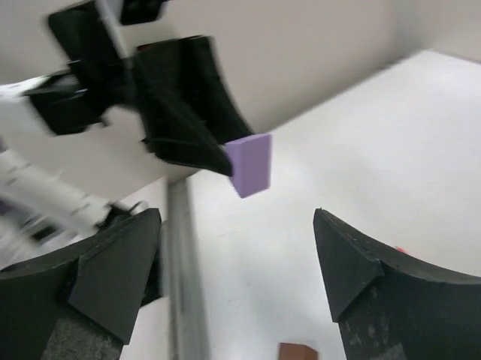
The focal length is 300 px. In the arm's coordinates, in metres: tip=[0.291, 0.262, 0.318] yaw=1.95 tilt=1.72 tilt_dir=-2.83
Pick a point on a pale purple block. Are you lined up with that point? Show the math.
Pale purple block: at (249, 153)
Where the gripper would land, going straight down: below the image
Gap right in the image ≈ -0.004 m
Gap up in the image ≈ 0.090 m
Image right, in the arm's axes = (cos(yaw), sin(yaw)) = (cos(1.95), sin(1.95)) = (-0.370, 0.929)
Image up, in the arm's axes = (-sin(yaw), cos(yaw)) = (-0.929, -0.370)
Move = gap right * image right + gap up * image up = -0.004 * (-0.370, 0.929) + 0.090 * (-0.929, -0.370) = (-0.082, -0.037) m
Target = tip + move = (0.291, 0.262) + (-0.082, -0.037) = (0.209, 0.225) m
Distance to move = sqrt((-0.082)^2 + (-0.037)^2) = 0.090 m
Lined up (within 0.02 m)? 0.090 >= 0.02, so no
